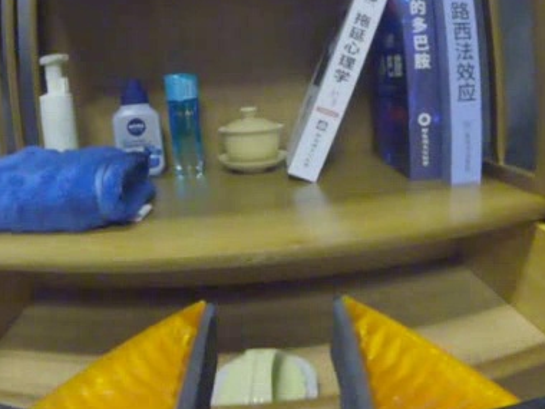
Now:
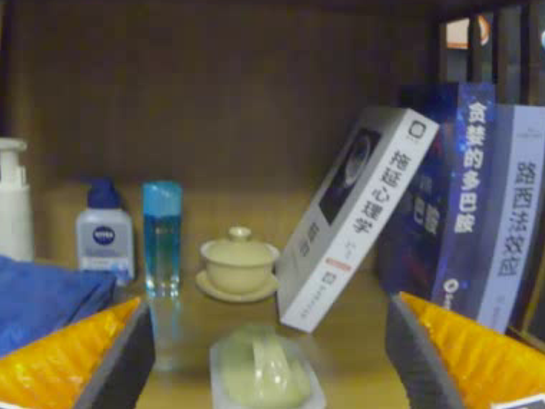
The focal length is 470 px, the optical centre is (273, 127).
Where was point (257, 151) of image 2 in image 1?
[257, 52]
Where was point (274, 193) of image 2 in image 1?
[275, 83]
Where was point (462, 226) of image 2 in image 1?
[421, 63]
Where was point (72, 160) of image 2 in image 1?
[104, 78]
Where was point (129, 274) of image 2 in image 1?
[162, 161]
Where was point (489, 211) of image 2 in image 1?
[440, 48]
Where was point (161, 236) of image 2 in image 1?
[183, 119]
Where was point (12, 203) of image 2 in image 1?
[58, 107]
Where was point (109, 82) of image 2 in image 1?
[129, 10]
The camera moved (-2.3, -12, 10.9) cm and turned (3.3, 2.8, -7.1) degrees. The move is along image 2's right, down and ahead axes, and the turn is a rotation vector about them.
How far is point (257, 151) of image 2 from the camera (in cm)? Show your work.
In image 1: (257, 52)
Lens distortion: too large to triangulate
Depth by eye ≈ 55.0 cm
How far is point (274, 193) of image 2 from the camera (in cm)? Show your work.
In image 1: (275, 83)
Lens distortion: too large to triangulate
Depth by eye ≈ 55.6 cm
